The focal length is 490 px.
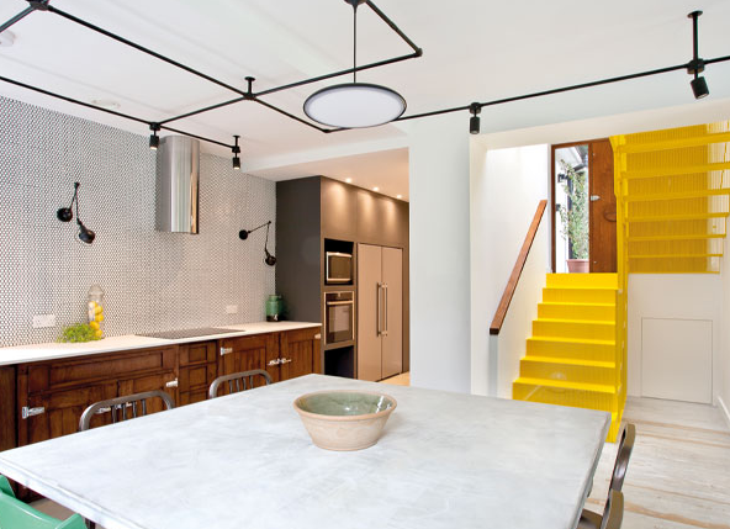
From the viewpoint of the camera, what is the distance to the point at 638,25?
2.37 meters

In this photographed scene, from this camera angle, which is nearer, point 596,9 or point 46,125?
point 596,9

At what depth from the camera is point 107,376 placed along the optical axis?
10.1 feet

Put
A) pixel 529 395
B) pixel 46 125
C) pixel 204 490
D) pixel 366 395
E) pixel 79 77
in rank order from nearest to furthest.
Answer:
pixel 204 490
pixel 366 395
pixel 79 77
pixel 46 125
pixel 529 395

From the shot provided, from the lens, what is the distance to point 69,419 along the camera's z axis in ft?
9.57

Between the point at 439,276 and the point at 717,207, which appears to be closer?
the point at 439,276

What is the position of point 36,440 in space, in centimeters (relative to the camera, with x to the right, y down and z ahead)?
(-188, 101, 279)

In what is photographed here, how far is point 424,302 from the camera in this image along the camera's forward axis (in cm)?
373

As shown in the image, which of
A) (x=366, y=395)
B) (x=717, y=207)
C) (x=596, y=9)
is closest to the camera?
(x=366, y=395)

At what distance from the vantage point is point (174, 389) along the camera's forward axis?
3522 mm

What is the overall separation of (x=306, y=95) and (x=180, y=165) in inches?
57.9

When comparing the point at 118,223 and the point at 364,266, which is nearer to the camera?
the point at 118,223

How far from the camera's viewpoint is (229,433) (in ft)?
5.04

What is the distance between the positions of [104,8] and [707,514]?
3.89 meters

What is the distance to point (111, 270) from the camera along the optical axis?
3774 millimetres

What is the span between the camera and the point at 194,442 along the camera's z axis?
4.77ft

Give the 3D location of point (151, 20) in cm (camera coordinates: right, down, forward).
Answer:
(-96, -110, 222)

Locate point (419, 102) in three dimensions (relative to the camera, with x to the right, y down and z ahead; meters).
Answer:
(0.38, -1.11, 3.37)

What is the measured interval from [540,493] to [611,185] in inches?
216

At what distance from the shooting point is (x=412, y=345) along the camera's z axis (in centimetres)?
376

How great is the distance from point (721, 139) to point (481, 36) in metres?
2.69

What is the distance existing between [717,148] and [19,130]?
19.6ft

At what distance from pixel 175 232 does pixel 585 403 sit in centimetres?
362
